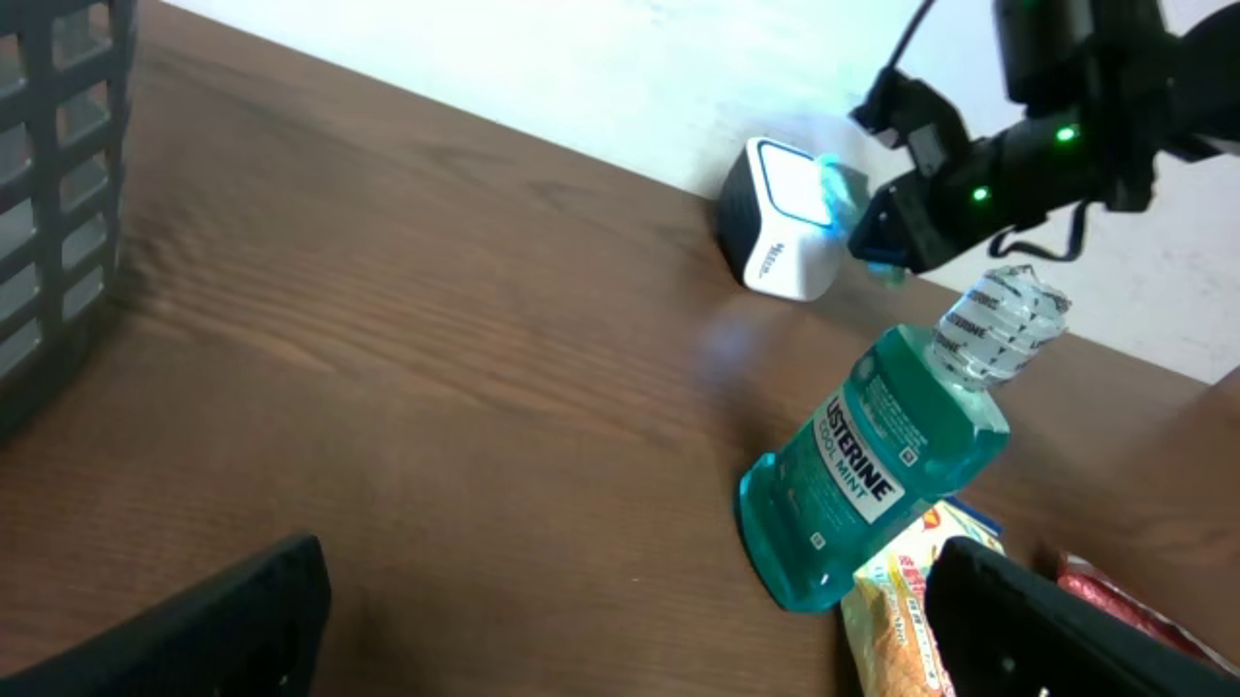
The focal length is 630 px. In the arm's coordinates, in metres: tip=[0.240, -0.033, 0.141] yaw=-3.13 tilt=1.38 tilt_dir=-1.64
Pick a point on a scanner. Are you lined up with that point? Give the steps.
Scanner: pixel (777, 244)
Where the gripper would land, going straight down: below the picture
Error right in the picture ≈ 0.173 m
Error up in the picture ≈ 0.391 m
Picture right, in the arm's axes = (cos(yaw), sin(yaw)) = (cos(-3.13), sin(-3.13)) = (-1.000, -0.012)
Picture up, in the arm's axes = (-sin(yaw), cos(yaw)) = (0.012, -1.000)
Move = error right × picture right + error up × picture up = 0.173 × (-1.000, -0.012) + 0.391 × (0.012, -1.000) = (-0.168, -0.393) m
Goal = tip + move = (0.240, -0.033) + (-0.168, -0.393) = (0.072, -0.426) m
Length of the move = √((-0.168)² + (-0.393)²) = 0.427 m
Lined up (within 0.02 m)? 0.427 ≥ 0.02, so no
